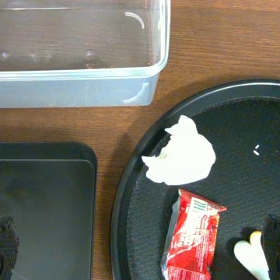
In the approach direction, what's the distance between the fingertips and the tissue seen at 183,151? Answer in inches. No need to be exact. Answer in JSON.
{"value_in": 6}
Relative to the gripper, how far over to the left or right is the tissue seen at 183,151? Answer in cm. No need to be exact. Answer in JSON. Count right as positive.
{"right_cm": 4}
